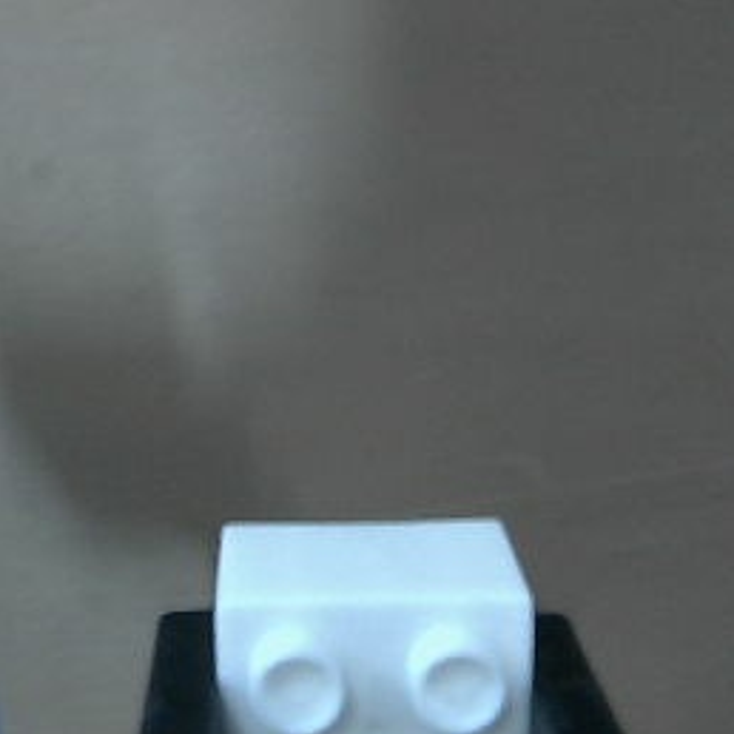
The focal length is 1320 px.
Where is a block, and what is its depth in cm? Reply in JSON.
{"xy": [371, 641], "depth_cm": 13.0}
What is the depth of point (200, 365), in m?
0.18
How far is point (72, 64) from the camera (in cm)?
18.0
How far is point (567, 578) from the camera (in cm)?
18.7
